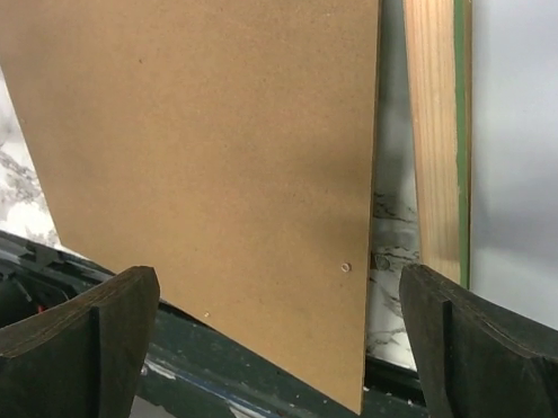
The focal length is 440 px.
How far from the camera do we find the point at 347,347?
8.33 inches

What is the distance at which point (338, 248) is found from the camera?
7.55 inches

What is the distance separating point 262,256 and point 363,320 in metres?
0.06

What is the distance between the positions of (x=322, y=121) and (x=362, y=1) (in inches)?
1.77

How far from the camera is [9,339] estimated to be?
0.09 m

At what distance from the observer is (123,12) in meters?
0.24

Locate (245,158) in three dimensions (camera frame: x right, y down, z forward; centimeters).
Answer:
(-1.6, -2.4, 20.8)

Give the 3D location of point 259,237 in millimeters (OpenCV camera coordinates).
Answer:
(-9, 14, 222)

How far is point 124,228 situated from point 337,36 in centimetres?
21.2

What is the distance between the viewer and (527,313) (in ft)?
0.55

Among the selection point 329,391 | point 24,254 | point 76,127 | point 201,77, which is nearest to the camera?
point 201,77

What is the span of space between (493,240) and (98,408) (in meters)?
0.14

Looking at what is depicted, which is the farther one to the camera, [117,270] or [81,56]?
[117,270]

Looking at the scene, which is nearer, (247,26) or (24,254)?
(247,26)

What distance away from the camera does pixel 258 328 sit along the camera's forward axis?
256 mm

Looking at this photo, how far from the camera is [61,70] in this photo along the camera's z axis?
0.29 metres

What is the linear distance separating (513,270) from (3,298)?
0.49 m

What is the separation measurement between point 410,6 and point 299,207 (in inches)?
3.70

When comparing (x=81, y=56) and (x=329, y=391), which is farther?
(x=81, y=56)

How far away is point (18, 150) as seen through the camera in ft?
1.25

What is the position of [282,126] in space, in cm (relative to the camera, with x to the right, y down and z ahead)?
(0.2, -3.5, 18.8)

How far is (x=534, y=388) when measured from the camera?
66 millimetres

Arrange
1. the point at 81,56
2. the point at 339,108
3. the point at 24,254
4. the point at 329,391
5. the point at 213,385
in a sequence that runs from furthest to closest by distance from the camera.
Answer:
1. the point at 24,254
2. the point at 213,385
3. the point at 81,56
4. the point at 329,391
5. the point at 339,108
